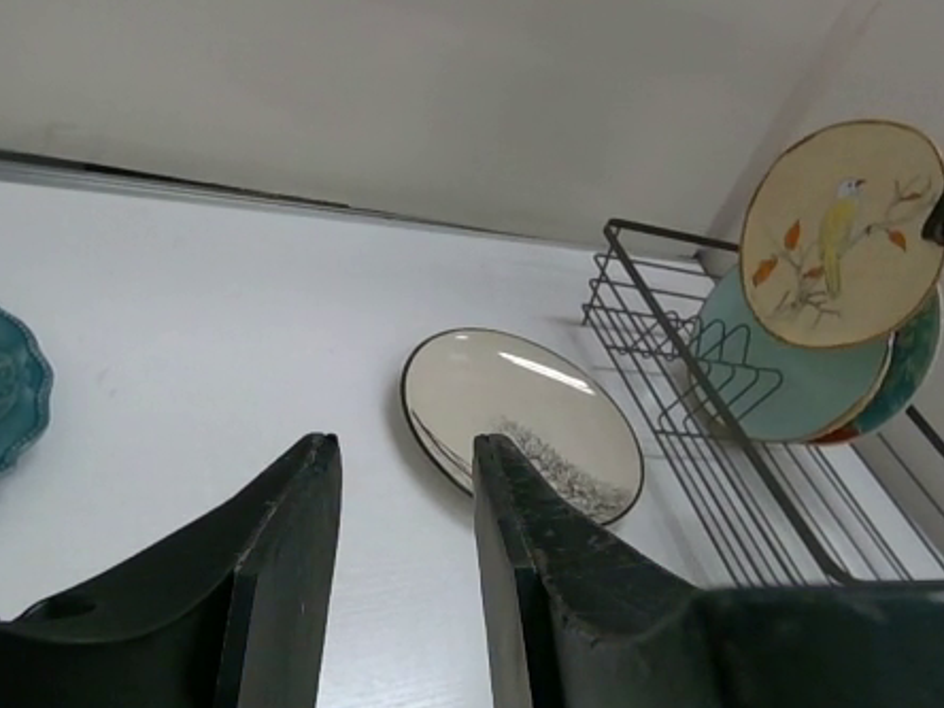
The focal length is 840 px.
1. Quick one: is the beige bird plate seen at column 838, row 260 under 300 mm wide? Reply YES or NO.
YES
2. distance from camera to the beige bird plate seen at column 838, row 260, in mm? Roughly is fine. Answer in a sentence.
Relative to the camera, the beige bird plate seen at column 838, row 260 sits at a depth of 696 mm.
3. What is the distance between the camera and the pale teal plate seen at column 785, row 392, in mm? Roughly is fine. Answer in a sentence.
From where the picture was taken, the pale teal plate seen at column 785, row 392 is about 747 mm away.
